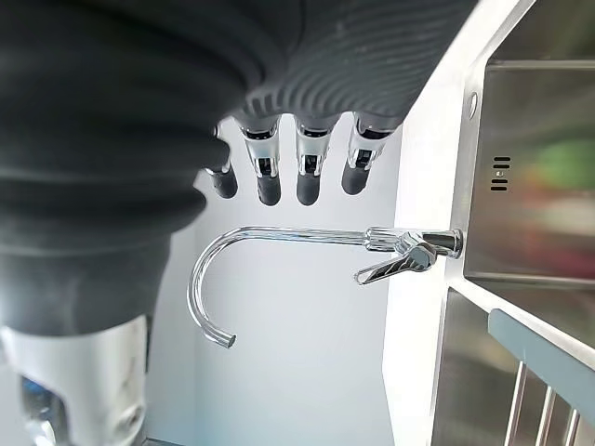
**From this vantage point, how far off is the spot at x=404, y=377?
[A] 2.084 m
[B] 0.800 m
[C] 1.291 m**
B

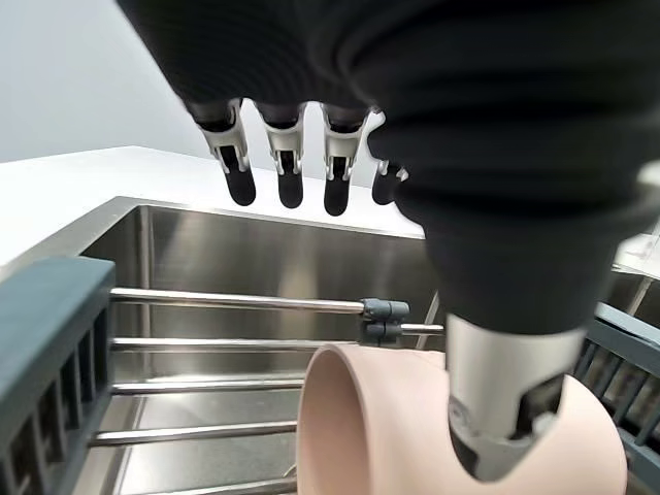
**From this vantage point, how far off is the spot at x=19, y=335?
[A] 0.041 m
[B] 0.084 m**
B

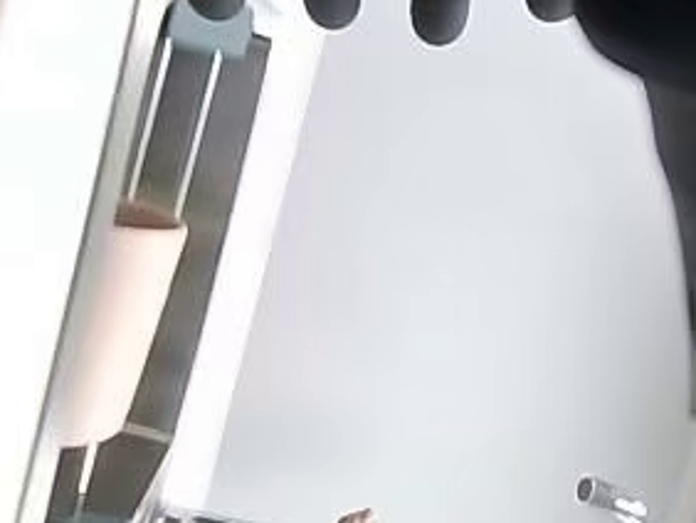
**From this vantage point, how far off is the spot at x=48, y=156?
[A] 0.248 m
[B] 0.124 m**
A

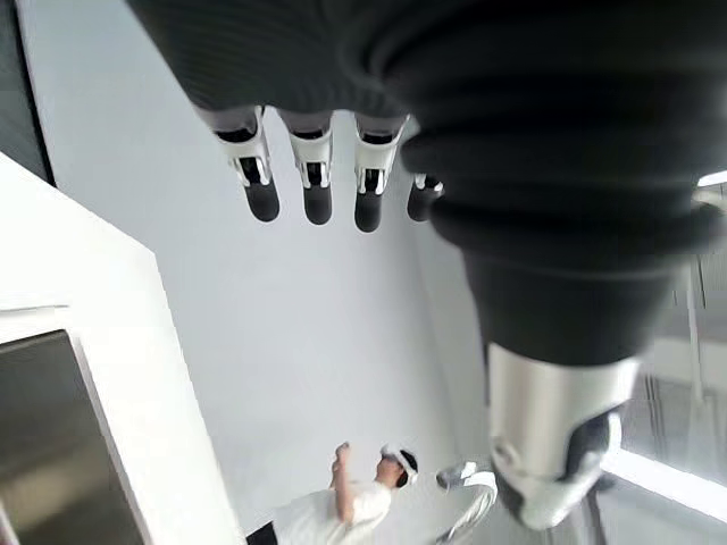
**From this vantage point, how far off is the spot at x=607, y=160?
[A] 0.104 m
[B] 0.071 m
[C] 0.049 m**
C

